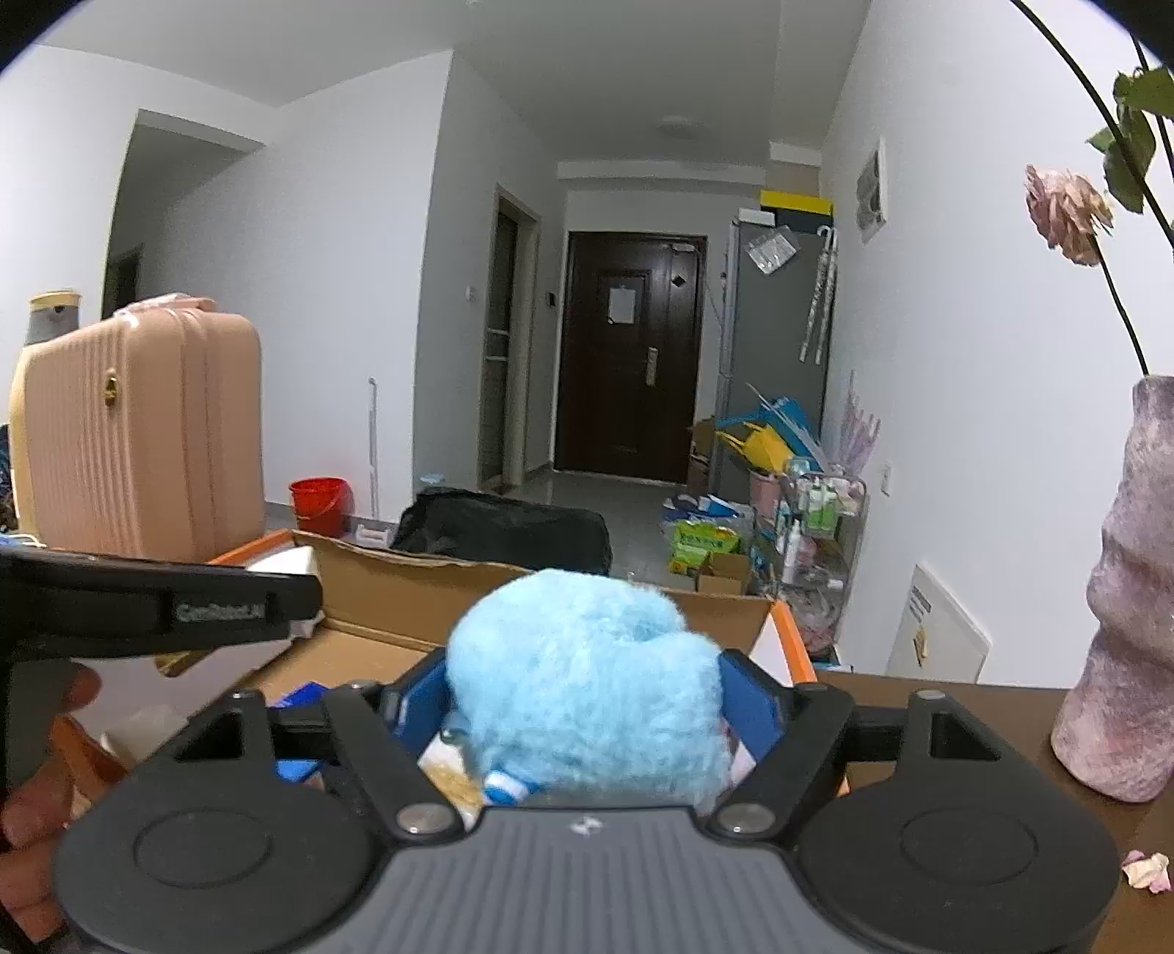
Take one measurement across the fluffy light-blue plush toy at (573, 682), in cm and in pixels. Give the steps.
True size ≈ 6.5 cm
Endpoints: (447, 672), (722, 695)
Size in pixels = √((722 - 447)² + (695 - 672)²) = 276 px
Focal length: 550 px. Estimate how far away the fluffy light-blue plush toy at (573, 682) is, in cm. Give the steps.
Depth = focal length · true size / size in pixels = 550 · 6.5 / 276 = 13.0 cm
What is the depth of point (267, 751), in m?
0.065
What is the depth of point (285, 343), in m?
2.626
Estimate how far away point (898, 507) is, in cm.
132.3
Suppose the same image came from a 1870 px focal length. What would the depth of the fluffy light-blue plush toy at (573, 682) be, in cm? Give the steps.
Depth = focal length · true size / size in pixels = 1870 · 6.5 / 276 = 44.0 cm
